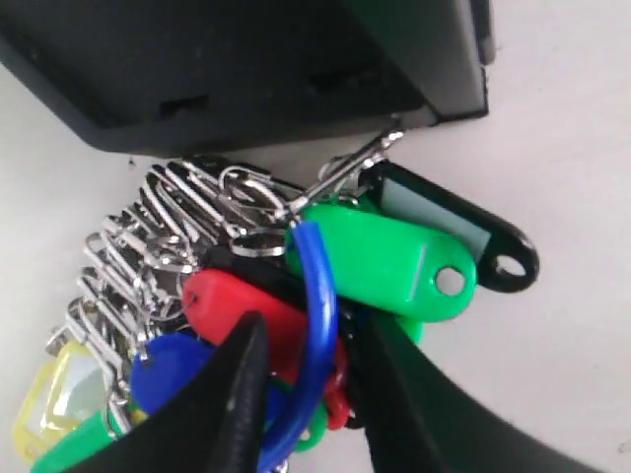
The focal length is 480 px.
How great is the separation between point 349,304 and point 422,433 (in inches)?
2.19

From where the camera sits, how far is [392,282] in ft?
0.378

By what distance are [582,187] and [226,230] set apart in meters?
0.092

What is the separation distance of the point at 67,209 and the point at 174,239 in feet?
0.204

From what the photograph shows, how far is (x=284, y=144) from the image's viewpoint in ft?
0.476

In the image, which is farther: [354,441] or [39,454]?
[39,454]

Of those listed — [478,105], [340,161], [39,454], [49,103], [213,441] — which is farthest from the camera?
[39,454]

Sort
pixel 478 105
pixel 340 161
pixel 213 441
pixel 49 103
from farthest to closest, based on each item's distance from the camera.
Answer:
pixel 49 103 → pixel 340 161 → pixel 478 105 → pixel 213 441

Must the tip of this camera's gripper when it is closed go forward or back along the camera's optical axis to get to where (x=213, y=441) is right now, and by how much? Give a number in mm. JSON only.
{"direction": "back", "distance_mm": 55}

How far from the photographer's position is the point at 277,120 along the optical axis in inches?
4.88

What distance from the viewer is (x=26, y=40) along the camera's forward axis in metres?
0.160

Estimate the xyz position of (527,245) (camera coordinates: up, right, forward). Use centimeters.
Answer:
(-0.7, 5.1, 11.7)

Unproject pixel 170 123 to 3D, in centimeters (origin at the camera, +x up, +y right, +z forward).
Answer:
(2.6, -4.0, 13.7)

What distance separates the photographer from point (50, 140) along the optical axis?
0.183 m

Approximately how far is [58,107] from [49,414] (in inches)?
4.13

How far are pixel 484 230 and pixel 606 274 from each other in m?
0.031

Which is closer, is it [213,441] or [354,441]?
[213,441]

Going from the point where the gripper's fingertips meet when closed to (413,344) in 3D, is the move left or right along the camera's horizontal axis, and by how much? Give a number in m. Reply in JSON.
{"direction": "right", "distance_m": 0.021}

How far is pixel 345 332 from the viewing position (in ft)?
0.405

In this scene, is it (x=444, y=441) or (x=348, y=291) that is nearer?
(x=444, y=441)

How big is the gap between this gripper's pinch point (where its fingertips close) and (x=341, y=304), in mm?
13

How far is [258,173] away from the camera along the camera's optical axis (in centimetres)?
14.3

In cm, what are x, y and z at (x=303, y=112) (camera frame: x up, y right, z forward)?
(2.6, -0.3, 12.1)

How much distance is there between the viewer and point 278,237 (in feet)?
0.430

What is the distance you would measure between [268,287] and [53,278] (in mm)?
104

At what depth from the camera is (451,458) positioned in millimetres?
62

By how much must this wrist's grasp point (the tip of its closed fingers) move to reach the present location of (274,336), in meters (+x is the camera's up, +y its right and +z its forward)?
(0.002, -0.009, 0.001)
